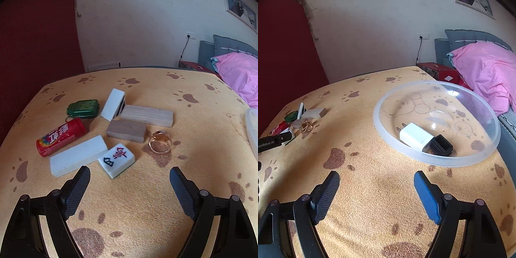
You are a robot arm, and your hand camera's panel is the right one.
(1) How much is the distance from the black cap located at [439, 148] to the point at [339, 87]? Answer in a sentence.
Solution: A straight line from the black cap located at [439, 148] to the point at [339, 87] would be 440 millimeters long.
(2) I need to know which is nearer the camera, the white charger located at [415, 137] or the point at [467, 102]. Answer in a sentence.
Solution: Between the point at [467, 102] and the white charger located at [415, 137], the nearer to the camera turns out to be the white charger located at [415, 137].
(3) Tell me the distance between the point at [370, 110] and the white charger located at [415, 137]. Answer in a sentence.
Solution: The distance from the point at [370, 110] to the white charger located at [415, 137] is 142 millimeters.
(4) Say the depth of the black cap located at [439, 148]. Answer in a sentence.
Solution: The z-distance from the camera to the black cap located at [439, 148] is 143 millimeters.
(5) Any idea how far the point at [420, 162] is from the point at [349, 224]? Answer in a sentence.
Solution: A straight line from the point at [420, 162] to the point at [349, 224] would be 119 millimeters long.
